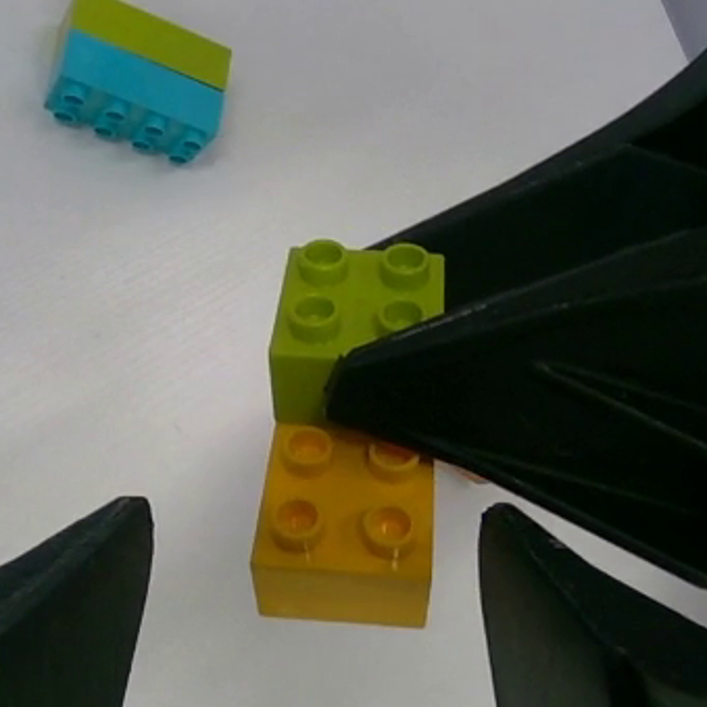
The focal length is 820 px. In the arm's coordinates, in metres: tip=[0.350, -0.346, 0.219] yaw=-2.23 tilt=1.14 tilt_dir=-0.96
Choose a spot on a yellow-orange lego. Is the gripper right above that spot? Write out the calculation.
Yellow-orange lego: pixel (340, 553)
Going straight down, the gripper lands at: (309, 518)
Error right in the image ≈ -0.001 m
Error up in the image ≈ -0.007 m
Image right, in the arm's axes = (cos(yaw), sin(yaw)) = (cos(-2.23), sin(-2.23)) = (-0.612, -0.790)
Image up, in the arm's axes = (-sin(yaw), cos(yaw)) = (0.790, -0.612)
Move = error right × image right + error up × image up = -0.001 × (-0.612, -0.790) + (-0.007) × (0.790, -0.612) = (-0.005, 0.005) m
Target = tip + move = (0.350, -0.346) + (-0.005, 0.005) = (0.345, -0.341) m
Distance to move = √((-0.005)² + 0.005²) = 0.007 m
Lined up (within 0.02 m)? 0.007 < 0.02, so yes
